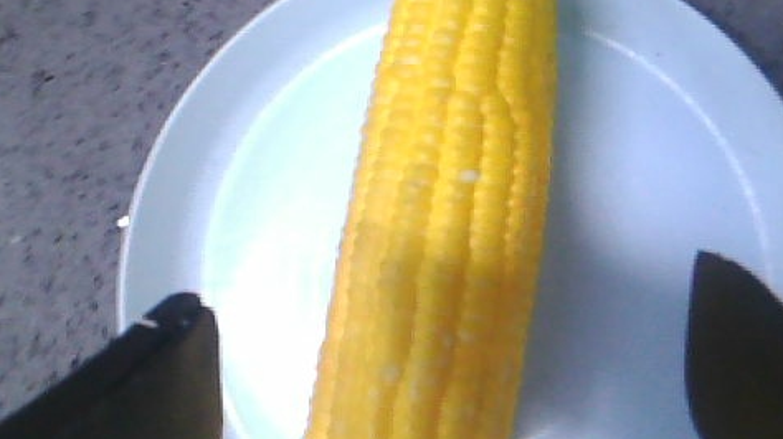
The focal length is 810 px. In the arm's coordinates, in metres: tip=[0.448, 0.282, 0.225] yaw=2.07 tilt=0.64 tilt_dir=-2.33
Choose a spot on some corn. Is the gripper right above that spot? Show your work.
Corn: pixel (448, 245)
Spot straight below the gripper: (532, 339)
Gap right in the image ≈ -0.014 m
Gap up in the image ≈ 0.020 m
Image right, in the arm's axes = (cos(yaw), sin(yaw)) = (cos(2.07), sin(2.07)) = (-0.479, 0.878)
Image up, in the arm's axes = (-sin(yaw), cos(yaw)) = (-0.878, -0.479)
Move = gap right × image right + gap up × image up = -0.014 × (-0.479, 0.878) + 0.020 × (-0.878, -0.479) = (-0.011, -0.022) m
Goal = tip + move = (0.448, 0.282) + (-0.011, -0.022) = (0.437, 0.260) m
Length of the move = √((-0.011)² + (-0.022)²) = 0.025 m
Lined up (within 0.02 m)? 0.025 ≥ 0.02, so no
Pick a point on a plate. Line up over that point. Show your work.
Plate: pixel (663, 177)
Spot straight below the gripper: (532, 339)
Gap right in the image ≈ 0.032 m
Gap up in the image ≈ 0.040 m
Image right, in the arm's axes = (cos(yaw), sin(yaw)) = (cos(2.07), sin(2.07)) = (-0.479, 0.878)
Image up, in the arm's axes = (-sin(yaw), cos(yaw)) = (-0.878, -0.479)
Move = gap right × image right + gap up × image up = 0.032 × (-0.479, 0.878) + 0.040 × (-0.878, -0.479) = (-0.050, 0.009) m
Goal = tip + move = (0.448, 0.282) + (-0.050, 0.009) = (0.398, 0.291) m
Length of the move = √((-0.050)² + 0.009²) = 0.051 m
Lined up to begin with (within 0.02 m)? 0.051 ≥ 0.02, so no
